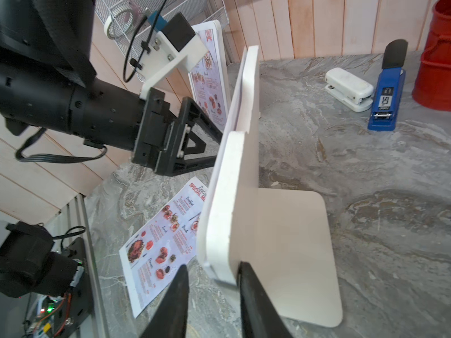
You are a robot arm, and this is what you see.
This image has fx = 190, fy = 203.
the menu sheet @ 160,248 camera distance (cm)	34.5
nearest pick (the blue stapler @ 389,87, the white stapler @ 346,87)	blue stapler
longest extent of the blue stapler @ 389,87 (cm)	15.2
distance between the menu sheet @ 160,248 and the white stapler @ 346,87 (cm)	43.1
